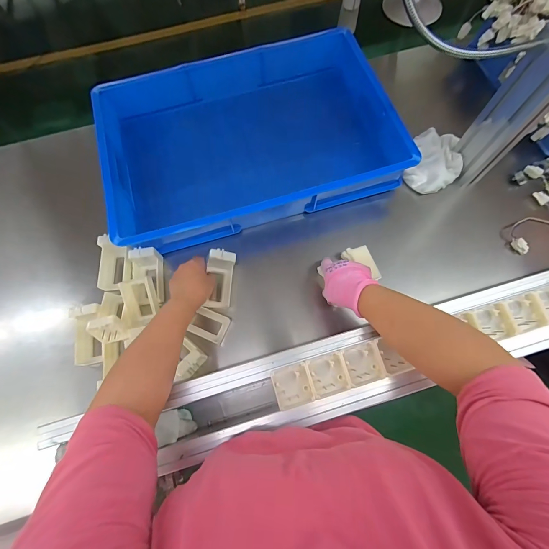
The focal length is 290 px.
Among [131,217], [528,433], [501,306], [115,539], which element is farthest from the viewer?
[131,217]

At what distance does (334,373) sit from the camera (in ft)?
1.346

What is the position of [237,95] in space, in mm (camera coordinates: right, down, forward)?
(-94, -456, 746)

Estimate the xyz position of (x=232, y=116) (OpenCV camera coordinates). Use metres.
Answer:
(-0.106, -0.400, 0.739)

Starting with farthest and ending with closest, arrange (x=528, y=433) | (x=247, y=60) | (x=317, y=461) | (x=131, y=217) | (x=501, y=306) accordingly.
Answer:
(x=247, y=60)
(x=131, y=217)
(x=501, y=306)
(x=317, y=461)
(x=528, y=433)

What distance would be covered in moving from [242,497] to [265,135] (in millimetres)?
732

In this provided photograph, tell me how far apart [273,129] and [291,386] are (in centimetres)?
62.3

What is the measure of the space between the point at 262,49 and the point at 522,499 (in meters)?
0.868

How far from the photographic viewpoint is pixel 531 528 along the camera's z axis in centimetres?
18.0

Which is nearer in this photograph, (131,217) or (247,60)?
(131,217)

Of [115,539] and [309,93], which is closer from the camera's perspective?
[115,539]

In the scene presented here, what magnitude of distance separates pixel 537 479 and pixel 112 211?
654 millimetres

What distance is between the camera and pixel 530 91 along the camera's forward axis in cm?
47.9

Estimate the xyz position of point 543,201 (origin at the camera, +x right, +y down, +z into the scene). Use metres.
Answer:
(0.588, -0.159, 0.639)

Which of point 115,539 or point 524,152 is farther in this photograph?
point 524,152

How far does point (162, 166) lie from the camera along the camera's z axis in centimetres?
69.7

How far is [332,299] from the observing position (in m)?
0.479

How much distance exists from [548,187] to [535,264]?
19.2 cm

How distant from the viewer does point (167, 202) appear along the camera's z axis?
2.155ft

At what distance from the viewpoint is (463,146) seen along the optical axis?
2.099 feet

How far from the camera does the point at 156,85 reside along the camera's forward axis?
670 millimetres

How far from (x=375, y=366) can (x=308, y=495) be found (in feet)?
0.697

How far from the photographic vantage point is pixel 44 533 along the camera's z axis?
19.8 centimetres
